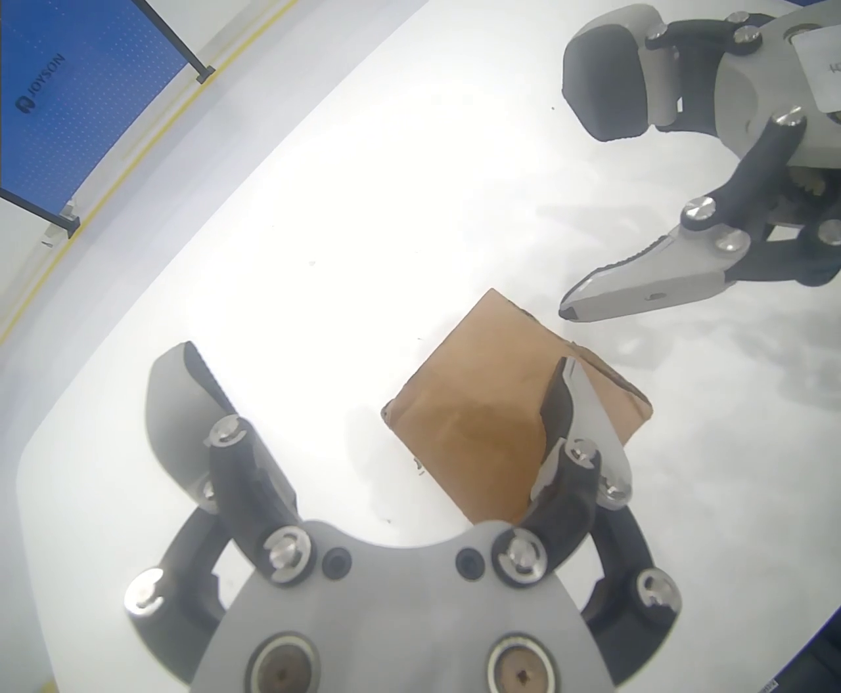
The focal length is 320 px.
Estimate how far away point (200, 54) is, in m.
2.006
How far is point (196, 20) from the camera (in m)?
1.848
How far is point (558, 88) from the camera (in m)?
0.264
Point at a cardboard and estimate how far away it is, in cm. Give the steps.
Position in the image: (465, 415)
Edge pixels: (445, 491), (577, 344)
Span in the image = sqrt((577 - 445)^2 + (491 - 344)^2) = 198 px
True span ≈ 8.0 cm
Depth = focal length * true span / span in the image = 320 * 8.0 / 198 = 12.9 cm
